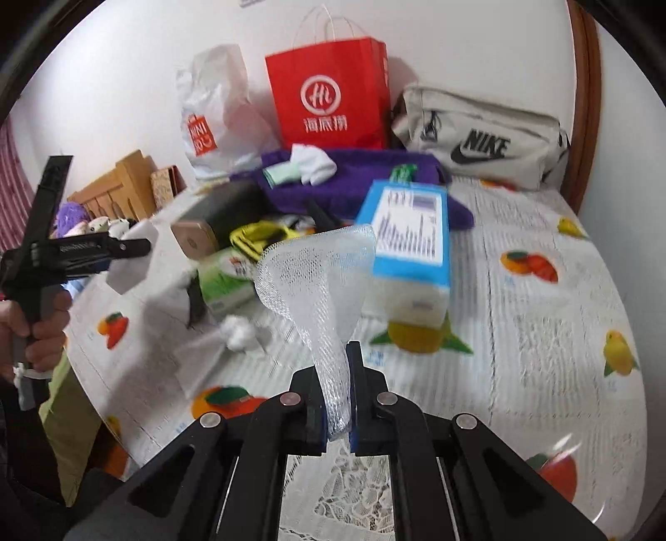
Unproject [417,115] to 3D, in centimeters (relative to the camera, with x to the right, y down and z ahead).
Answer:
(15.2, -32.3, 40.0)

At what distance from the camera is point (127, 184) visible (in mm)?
722

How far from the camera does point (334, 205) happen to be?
32.8 cm

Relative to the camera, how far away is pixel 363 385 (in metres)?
0.081

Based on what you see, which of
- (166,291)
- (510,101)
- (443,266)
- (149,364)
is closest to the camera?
(443,266)

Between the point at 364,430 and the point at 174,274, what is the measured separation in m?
0.342

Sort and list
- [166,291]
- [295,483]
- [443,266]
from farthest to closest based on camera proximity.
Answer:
[166,291], [443,266], [295,483]

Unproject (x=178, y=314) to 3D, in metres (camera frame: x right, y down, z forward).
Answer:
(-0.182, 0.036, 0.250)

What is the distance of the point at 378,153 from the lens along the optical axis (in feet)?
1.463

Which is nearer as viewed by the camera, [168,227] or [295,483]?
[295,483]

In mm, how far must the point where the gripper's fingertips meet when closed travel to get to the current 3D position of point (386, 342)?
85

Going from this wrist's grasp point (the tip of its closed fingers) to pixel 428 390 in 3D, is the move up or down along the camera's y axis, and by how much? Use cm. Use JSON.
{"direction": "down", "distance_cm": 4.3}

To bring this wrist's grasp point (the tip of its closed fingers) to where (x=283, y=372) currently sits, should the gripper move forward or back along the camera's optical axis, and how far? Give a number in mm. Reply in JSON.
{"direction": "forward", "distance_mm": 66}

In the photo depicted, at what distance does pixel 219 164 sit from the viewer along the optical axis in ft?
1.659

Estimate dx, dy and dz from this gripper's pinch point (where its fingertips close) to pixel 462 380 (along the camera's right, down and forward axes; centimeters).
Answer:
(9.3, 3.8, 4.0)

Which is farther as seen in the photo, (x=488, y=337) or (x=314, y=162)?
(x=314, y=162)

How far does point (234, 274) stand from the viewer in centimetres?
24.3

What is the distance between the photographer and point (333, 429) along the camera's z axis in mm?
75

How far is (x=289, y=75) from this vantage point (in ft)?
1.270

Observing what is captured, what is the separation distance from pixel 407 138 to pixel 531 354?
0.451 metres

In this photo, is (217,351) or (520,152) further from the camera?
(520,152)

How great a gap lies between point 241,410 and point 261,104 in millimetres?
701

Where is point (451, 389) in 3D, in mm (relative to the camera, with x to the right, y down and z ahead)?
(84, 79, 166)

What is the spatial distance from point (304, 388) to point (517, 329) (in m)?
0.205

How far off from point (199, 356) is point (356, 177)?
374 millimetres

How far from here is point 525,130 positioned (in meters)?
0.318

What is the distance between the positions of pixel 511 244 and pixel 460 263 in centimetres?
9.4
